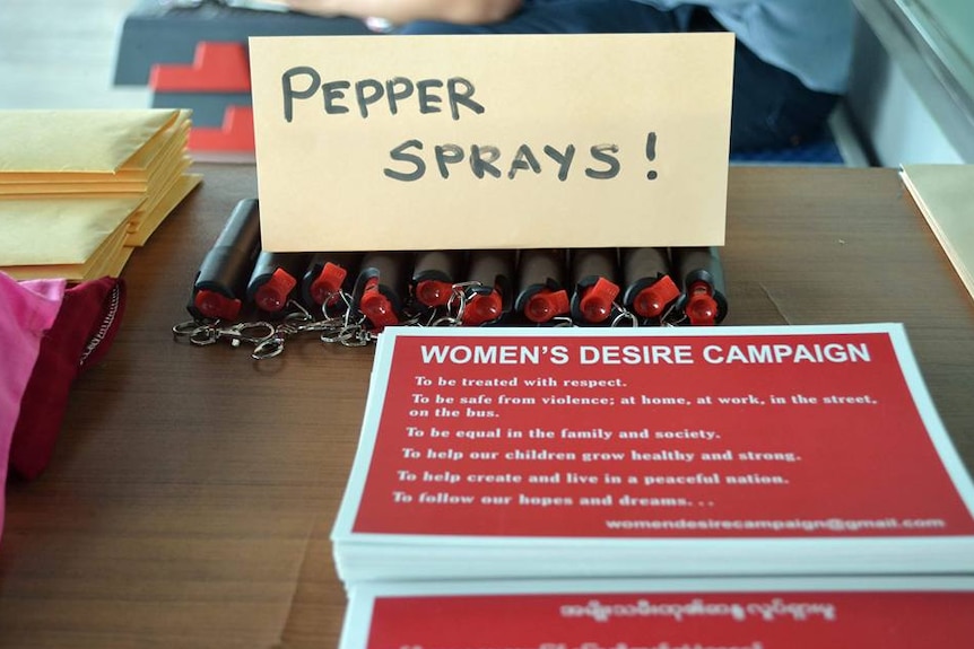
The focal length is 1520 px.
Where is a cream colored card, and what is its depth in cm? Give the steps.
Position in the image: (490, 139)
Edges: (257, 142), (728, 139)
Apparent span = √((728 − 257)² + (142 − 139)²) = 471 px
Real span ≈ 22.1 cm
Distance from the camera = focal length × real span ÷ apparent span = 1520 × 22.1 ÷ 471 = 71.3 cm
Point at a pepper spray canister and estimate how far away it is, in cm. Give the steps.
Position in the image: (227, 265)
Edges: (207, 317), (254, 199)
Apparent span = √((254 − 207)² + (317 − 199)²) = 127 px
Real span ≈ 6.0 cm
Distance from the camera = focal length × real span ÷ apparent span = 1520 × 6.0 ÷ 127 = 71.8 cm
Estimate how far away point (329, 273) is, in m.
0.710
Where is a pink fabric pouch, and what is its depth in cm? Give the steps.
Position in the image: (64, 367)
Edges: (15, 473), (105, 279)
Apparent span = √((105 − 15)² + (473 − 279)²) = 214 px
Real span ≈ 9.3 cm
Distance from the camera = focal length × real span ÷ apparent span = 1520 × 9.3 ÷ 214 = 66.1 cm
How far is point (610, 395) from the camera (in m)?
0.632
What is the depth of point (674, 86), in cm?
70.0
